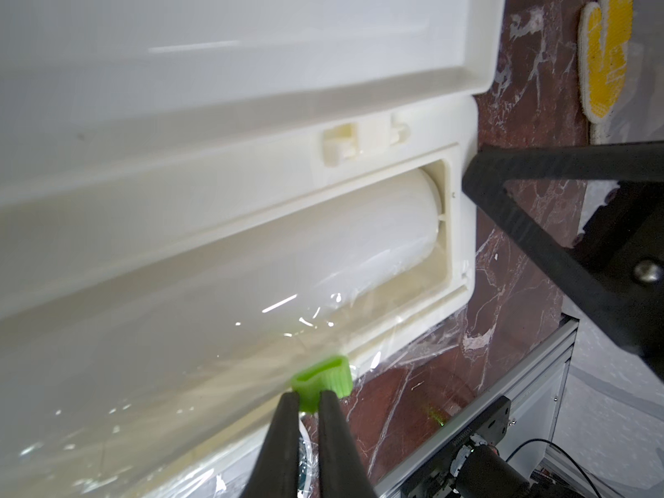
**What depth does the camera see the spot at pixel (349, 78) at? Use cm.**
About 7.7 cm

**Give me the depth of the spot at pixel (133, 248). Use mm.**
About 60 mm

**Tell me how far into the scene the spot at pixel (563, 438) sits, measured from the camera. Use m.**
About 0.593 m

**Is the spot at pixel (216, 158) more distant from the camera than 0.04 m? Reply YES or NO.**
YES

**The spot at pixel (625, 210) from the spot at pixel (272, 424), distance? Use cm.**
About 15.2 cm

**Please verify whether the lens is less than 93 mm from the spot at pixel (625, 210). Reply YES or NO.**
NO

